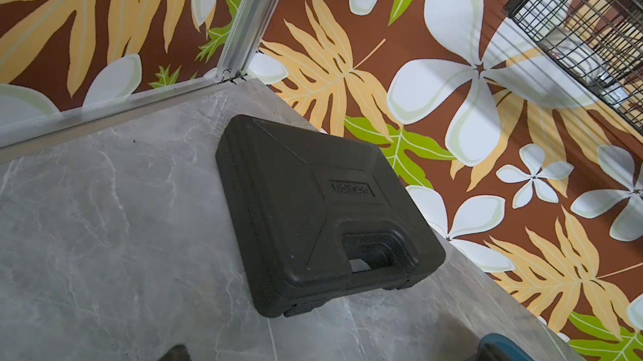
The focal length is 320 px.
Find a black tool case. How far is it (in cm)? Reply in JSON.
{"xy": [324, 218], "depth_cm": 28.9}
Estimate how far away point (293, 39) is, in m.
0.521
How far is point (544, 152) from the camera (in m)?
0.465
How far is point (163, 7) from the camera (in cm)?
36.3
